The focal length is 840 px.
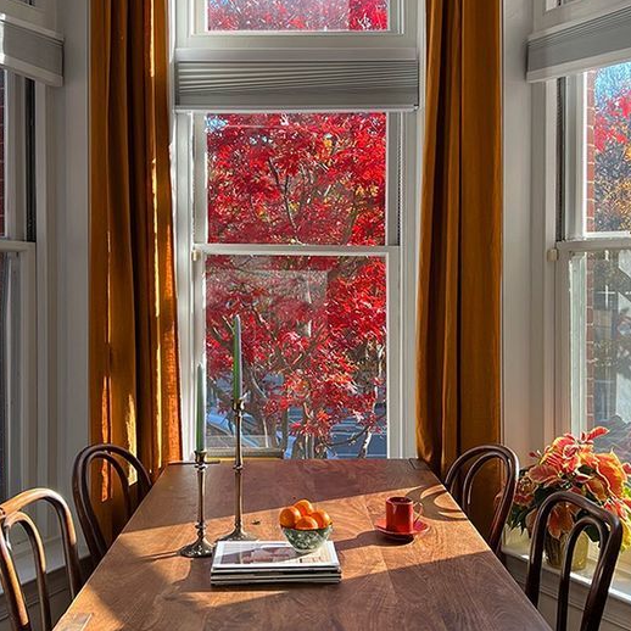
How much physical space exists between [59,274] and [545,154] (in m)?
1.73

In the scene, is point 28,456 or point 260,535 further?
point 28,456

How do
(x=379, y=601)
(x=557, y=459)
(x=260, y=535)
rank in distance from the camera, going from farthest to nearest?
(x=557, y=459)
(x=260, y=535)
(x=379, y=601)

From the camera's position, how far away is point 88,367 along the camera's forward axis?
9.30 ft

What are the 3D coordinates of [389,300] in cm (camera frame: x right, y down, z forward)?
(28, -6, 316)

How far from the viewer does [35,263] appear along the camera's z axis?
113 inches

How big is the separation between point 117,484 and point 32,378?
1.56 feet

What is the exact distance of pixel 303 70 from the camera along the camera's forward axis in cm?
302

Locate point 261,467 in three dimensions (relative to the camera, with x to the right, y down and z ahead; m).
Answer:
(-0.18, 0.51, 2.79)

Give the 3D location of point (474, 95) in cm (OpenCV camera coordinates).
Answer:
(53, -73, 277)

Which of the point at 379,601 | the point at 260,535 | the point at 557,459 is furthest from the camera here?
the point at 557,459

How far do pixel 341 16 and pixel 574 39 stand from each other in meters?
0.88

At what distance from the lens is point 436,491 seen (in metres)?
2.47

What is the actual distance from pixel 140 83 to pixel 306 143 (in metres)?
0.65

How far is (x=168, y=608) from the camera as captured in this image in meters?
1.57

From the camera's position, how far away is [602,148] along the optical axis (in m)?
2.75

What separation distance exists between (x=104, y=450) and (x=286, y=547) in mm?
840

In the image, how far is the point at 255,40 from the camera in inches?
122

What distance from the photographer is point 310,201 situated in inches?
124

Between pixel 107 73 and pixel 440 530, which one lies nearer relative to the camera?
pixel 440 530

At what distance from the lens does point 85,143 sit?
9.38 ft

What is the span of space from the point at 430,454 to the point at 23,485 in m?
1.40

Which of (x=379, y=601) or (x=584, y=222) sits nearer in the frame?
(x=379, y=601)
